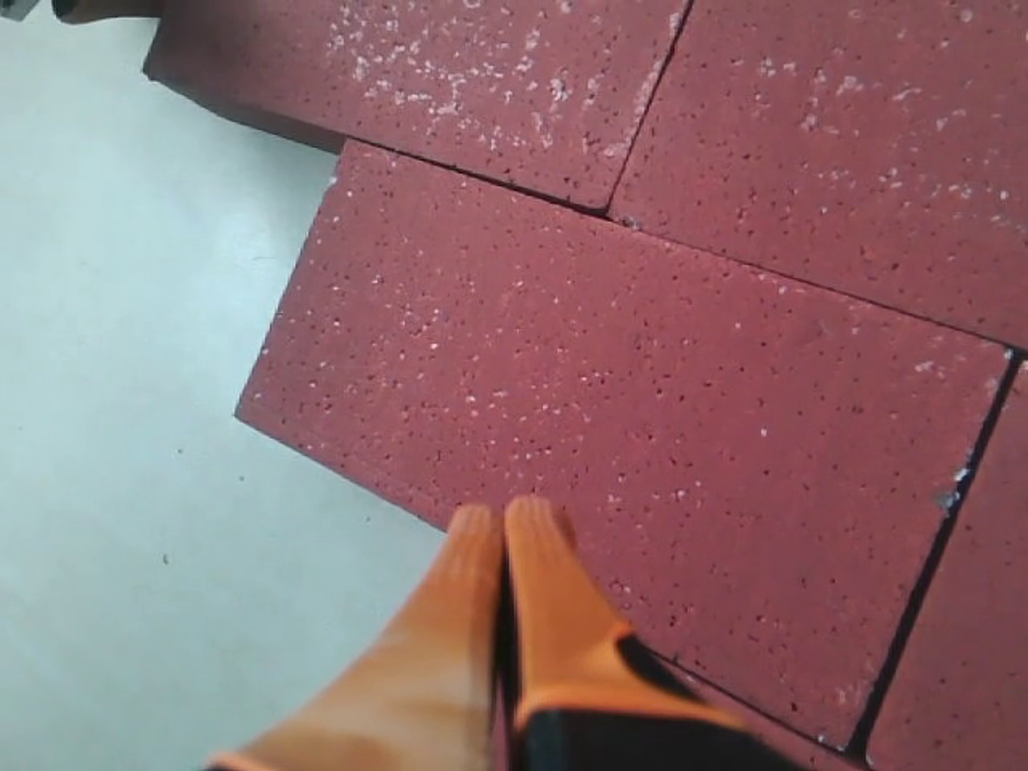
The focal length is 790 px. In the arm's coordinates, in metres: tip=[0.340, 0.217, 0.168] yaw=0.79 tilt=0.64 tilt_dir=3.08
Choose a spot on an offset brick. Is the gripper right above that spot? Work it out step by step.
Offset brick: pixel (526, 92)
Where the gripper would land: (697, 505)
Error right in the image ≈ -0.063 m
Error up in the image ≈ 0.146 m
Image right, in the arm's axes = (cos(yaw), sin(yaw)) = (cos(0.79), sin(0.79)) = (0.704, 0.710)
Image up, in the arm's axes = (-sin(yaw), cos(yaw)) = (-0.710, 0.704)
Move = error right × image right + error up × image up = -0.063 × (0.704, 0.710) + 0.146 × (-0.710, 0.704) = (-0.148, 0.058) m
Goal = tip + move = (0.340, 0.217) + (-0.148, 0.058) = (0.192, 0.275) m
Distance to move = √((-0.148)² + 0.058²) = 0.159 m
Lined up (within 0.02 m)? 0.159 ≥ 0.02, so no
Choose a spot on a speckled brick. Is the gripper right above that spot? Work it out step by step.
Speckled brick: pixel (750, 437)
Where the gripper would land: (697, 505)
Error right in the image ≈ 0.016 m
Error up in the image ≈ 0.021 m
Image right, in the arm's axes = (cos(yaw), sin(yaw)) = (cos(0.79), sin(0.79)) = (0.704, 0.710)
Image up, in the arm's axes = (-sin(yaw), cos(yaw)) = (-0.710, 0.704)
Move = error right × image right + error up × image up = 0.016 × (0.704, 0.710) + 0.021 × (-0.710, 0.704) = (-0.004, 0.026) m
Goal = tip + move = (0.340, 0.217) + (-0.004, 0.026) = (0.336, 0.243) m
Distance to move = √((-0.004)² + 0.026²) = 0.026 m
Lined up (within 0.02 m)? 0.026 ≥ 0.02, so no
